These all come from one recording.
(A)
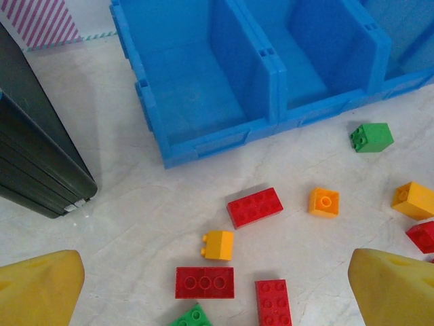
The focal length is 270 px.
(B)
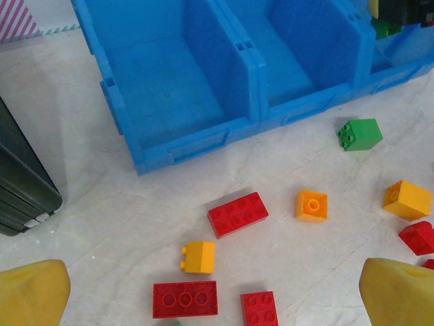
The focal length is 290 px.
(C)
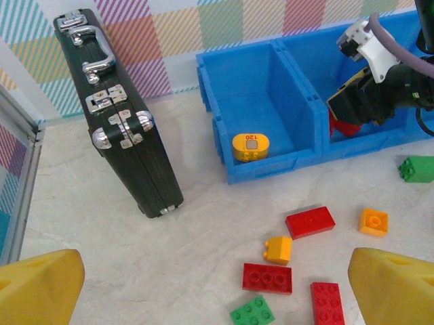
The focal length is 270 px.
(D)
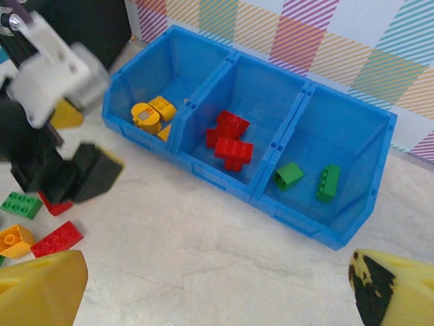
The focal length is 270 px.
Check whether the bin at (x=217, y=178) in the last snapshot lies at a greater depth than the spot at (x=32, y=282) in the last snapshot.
Yes
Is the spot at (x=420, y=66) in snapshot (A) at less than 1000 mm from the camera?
Yes
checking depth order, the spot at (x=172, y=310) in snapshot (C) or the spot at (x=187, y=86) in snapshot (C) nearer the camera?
spot at (x=172, y=310) in snapshot (C)
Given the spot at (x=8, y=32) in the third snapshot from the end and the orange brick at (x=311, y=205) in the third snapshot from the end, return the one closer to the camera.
orange brick at (x=311, y=205) in the third snapshot from the end
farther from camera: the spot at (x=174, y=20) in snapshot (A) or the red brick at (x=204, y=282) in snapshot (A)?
spot at (x=174, y=20) in snapshot (A)
